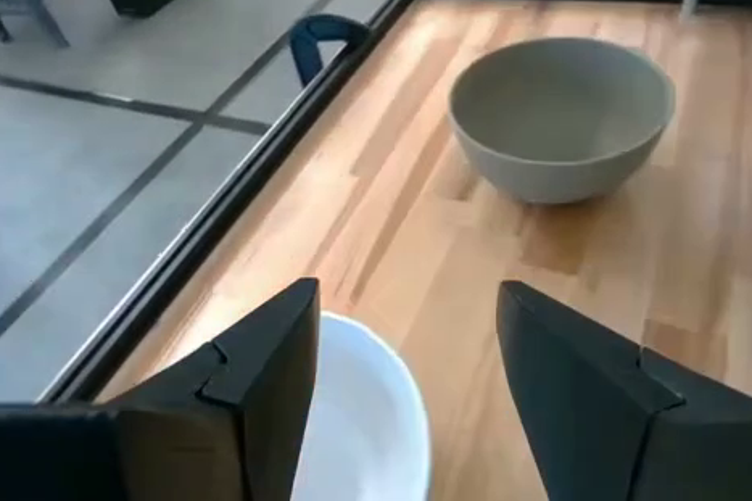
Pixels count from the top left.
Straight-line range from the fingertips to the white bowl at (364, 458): 21 cm.
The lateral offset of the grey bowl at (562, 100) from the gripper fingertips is 14 cm to the right.
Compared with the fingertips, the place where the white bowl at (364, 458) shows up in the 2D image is lower.
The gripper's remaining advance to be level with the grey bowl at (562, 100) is 33 cm.
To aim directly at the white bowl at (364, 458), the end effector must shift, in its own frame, down.
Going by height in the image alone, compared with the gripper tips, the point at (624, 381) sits lower.
